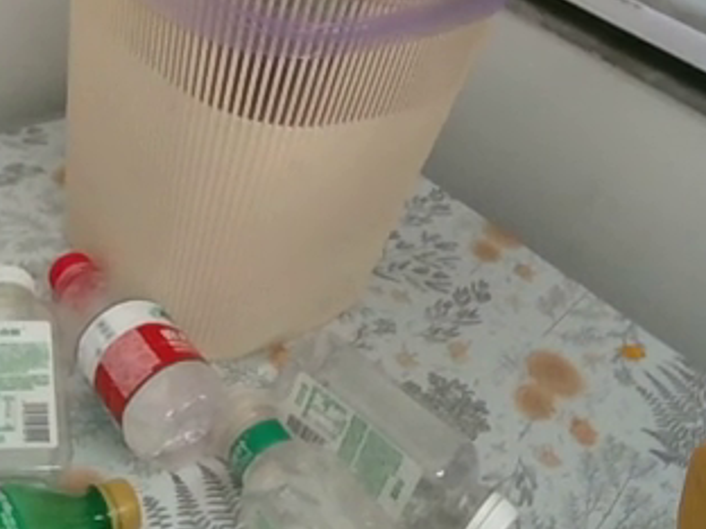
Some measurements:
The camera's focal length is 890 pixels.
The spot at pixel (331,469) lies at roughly 507 mm from the camera.
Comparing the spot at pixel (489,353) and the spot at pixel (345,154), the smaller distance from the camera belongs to the spot at pixel (345,154).
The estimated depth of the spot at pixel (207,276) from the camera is 552 mm.
